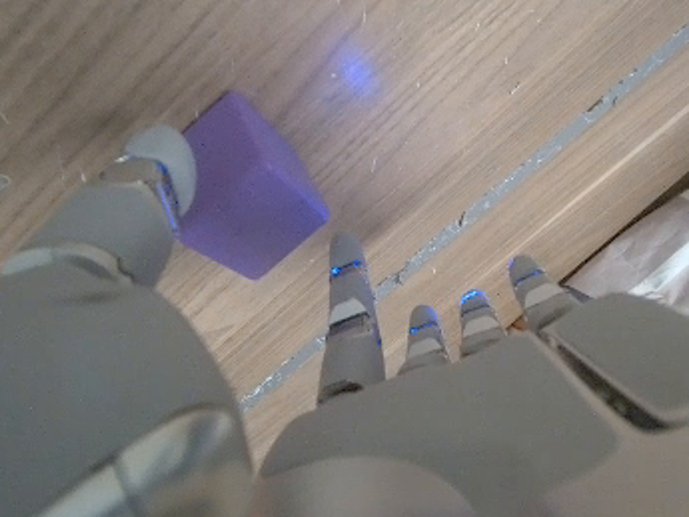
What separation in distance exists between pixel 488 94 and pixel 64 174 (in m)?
0.188

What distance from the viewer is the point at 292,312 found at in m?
0.285

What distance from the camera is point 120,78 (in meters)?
0.151

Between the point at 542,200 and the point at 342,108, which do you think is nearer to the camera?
the point at 342,108

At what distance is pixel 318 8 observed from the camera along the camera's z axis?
16.0 cm

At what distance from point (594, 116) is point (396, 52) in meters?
0.174

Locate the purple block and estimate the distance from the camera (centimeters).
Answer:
(248, 208), 15.1 centimeters

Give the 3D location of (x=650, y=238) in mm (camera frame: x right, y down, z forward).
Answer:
(322, -19, 434)

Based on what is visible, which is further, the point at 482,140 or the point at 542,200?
the point at 542,200

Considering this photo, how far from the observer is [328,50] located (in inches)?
6.82

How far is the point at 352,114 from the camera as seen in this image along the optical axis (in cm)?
19.8

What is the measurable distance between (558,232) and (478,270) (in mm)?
89

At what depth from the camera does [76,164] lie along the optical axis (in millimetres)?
165

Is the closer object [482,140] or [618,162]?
[482,140]

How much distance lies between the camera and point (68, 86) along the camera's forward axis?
14.7 cm

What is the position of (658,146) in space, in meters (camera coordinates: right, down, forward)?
(0.274, -0.090, 0.359)

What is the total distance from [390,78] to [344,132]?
3.0 centimetres

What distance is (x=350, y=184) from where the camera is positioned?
229mm
